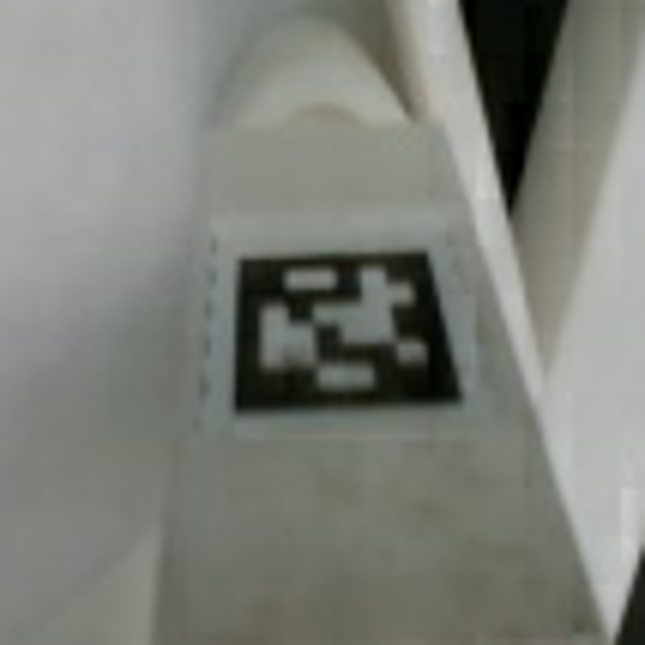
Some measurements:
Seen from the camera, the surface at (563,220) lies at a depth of 14.4 cm.
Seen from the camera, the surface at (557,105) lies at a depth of 15.5 cm.
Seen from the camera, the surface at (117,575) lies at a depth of 16.3 cm.
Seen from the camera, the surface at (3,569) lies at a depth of 16.4 cm.
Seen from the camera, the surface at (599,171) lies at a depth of 13.7 cm.
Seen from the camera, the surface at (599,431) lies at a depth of 14.1 cm.
